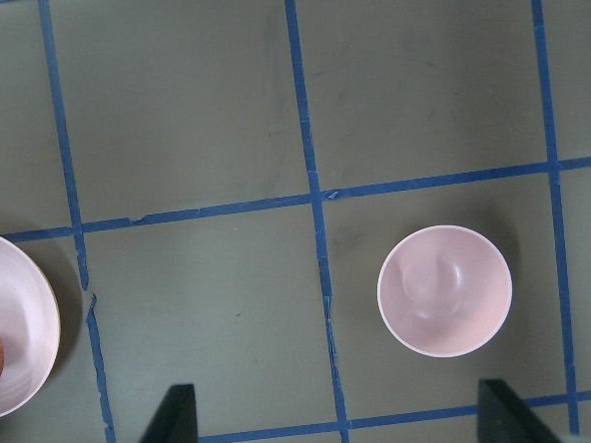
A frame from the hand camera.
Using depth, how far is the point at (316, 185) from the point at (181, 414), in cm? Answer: Roughly 35 cm in a straight line.
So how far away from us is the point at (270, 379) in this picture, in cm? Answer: I'd say 47 cm.
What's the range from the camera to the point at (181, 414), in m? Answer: Estimated at 0.13 m.
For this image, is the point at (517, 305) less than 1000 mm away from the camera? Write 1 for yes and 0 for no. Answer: 1
